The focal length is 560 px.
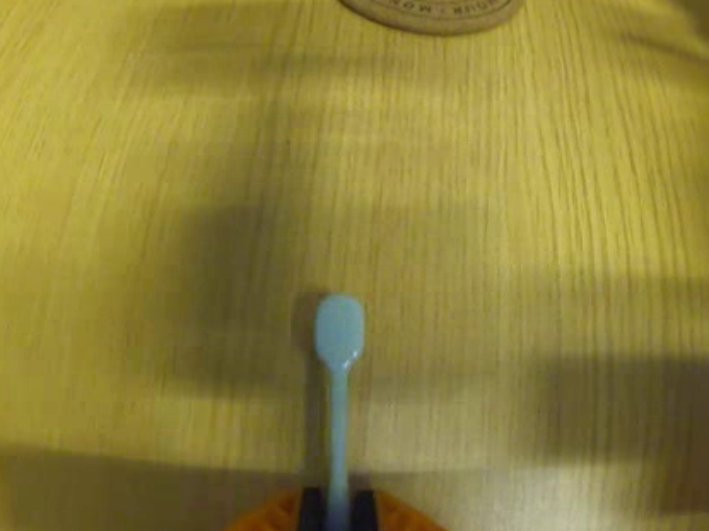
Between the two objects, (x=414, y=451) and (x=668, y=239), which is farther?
(x=668, y=239)

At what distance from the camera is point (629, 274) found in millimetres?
164

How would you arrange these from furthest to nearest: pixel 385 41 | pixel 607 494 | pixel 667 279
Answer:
1. pixel 385 41
2. pixel 667 279
3. pixel 607 494

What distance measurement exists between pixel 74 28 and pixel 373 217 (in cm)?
16.2

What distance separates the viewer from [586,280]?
16.3 centimetres

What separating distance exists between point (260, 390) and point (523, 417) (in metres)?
0.076

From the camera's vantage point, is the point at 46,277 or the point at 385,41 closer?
the point at 46,277

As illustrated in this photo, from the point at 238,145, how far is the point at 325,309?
0.071 m

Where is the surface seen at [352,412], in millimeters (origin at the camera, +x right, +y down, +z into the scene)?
(0, 46, 146)

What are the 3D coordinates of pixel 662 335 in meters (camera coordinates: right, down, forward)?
(0.100, 0.026, 0.157)

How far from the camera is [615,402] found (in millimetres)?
150

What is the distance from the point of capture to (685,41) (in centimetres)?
20.4

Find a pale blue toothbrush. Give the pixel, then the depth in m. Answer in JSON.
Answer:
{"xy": [335, 388], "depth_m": 0.144}

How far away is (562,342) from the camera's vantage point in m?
0.156

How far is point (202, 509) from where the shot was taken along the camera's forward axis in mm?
135

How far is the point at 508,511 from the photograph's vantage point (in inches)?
5.44

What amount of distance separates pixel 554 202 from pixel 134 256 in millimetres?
137

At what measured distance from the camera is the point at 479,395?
0.150 meters

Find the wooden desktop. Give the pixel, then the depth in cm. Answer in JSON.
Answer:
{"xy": [19, 198], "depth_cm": 16.6}
